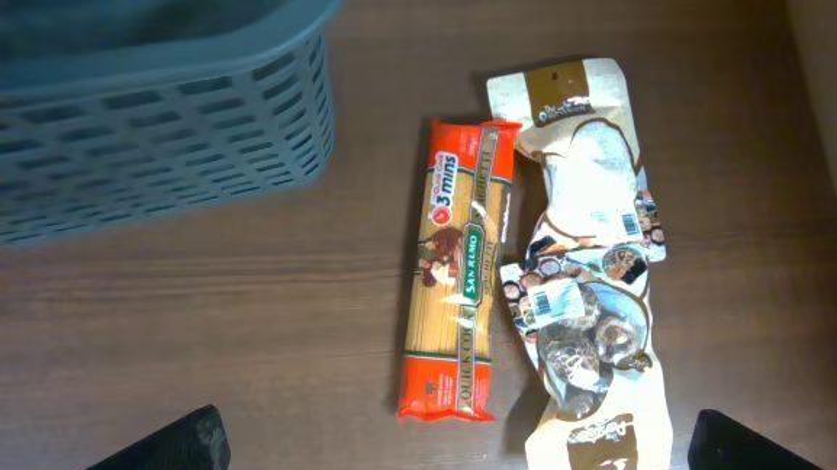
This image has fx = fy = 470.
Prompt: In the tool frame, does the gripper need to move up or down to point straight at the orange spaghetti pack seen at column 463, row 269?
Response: Move the gripper down.

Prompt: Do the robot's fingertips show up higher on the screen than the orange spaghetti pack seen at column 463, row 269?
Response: No.

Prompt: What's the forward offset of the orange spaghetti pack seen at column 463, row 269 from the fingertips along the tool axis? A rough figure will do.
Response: The orange spaghetti pack seen at column 463, row 269: 33 centimetres.

